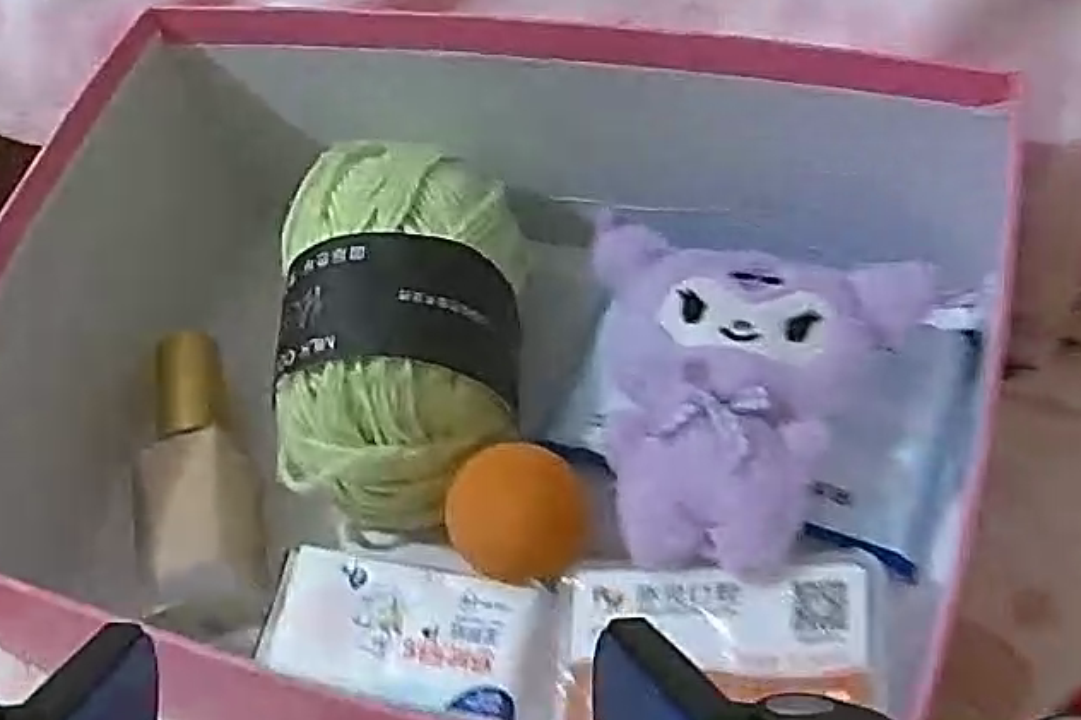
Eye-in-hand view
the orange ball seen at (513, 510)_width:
40 mm
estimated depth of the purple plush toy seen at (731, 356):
336 mm
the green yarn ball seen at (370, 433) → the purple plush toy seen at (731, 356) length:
102 mm
